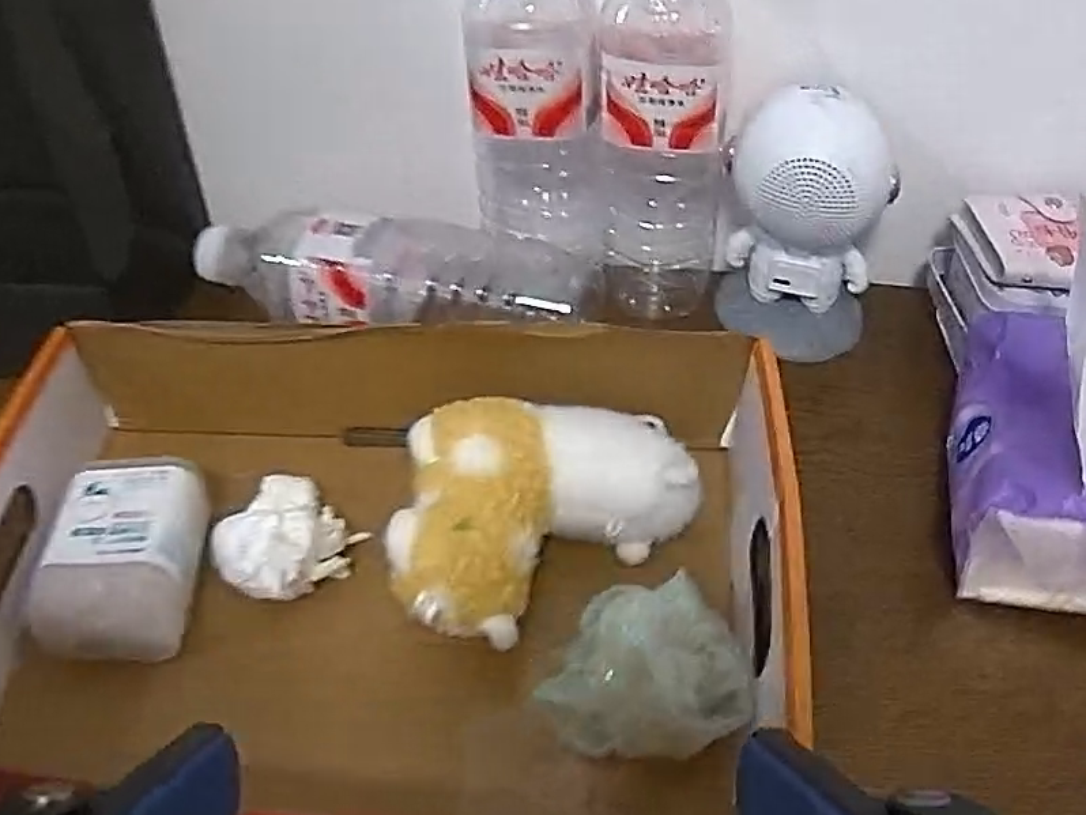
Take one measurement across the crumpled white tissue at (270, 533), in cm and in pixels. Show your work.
Real span ~ 4.5 cm
Endpoints: (244, 507), (319, 582)
Span in the image = sqrt((319 - 244)**2 + (582 - 507)**2) = 106 px
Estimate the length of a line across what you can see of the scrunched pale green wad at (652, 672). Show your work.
Real span ~ 7.2 cm
Endpoints: (554, 735), (727, 625)
Span in the image = sqrt((727 - 554)**2 + (735 - 625)**2) = 205 px
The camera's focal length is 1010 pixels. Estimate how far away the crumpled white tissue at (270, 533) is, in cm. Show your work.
Distance = focal length * real span / span in the image = 1010 * 4.5 / 106 = 42.9 cm
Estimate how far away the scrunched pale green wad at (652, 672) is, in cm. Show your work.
Distance = focal length * real span / span in the image = 1010 * 7.2 / 205 = 35.5 cm
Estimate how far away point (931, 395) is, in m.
0.487
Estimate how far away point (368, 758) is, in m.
0.371
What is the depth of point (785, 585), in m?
0.331
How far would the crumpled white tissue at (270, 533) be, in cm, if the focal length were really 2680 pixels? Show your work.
Distance = focal length * real span / span in the image = 2680 * 4.5 / 106 = 113.8 cm
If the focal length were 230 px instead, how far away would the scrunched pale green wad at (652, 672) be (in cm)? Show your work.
Distance = focal length * real span / span in the image = 230 * 7.2 / 205 = 8.1 cm
